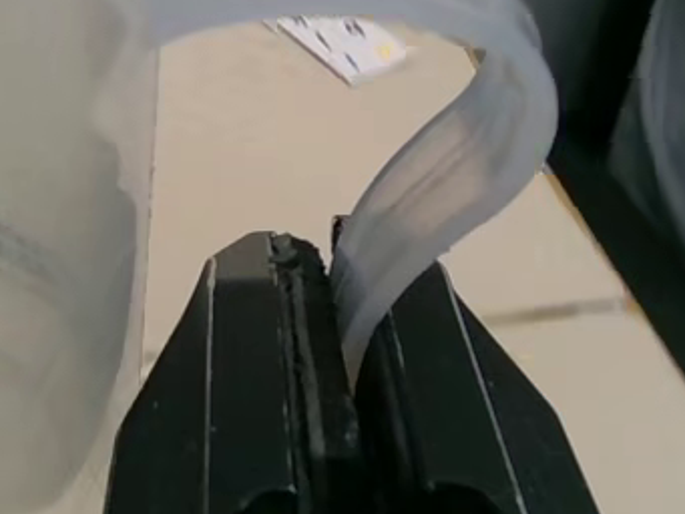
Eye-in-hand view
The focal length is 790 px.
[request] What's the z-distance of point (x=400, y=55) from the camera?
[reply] 50.7 centimetres.
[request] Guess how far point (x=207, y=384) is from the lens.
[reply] 6.3 centimetres.
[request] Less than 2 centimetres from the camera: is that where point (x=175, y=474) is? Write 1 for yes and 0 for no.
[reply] 0
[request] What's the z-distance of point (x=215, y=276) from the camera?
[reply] 7.4 centimetres.
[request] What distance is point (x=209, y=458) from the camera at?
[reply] 5.9 centimetres.
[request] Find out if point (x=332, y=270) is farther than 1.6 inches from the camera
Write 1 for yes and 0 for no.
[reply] 1
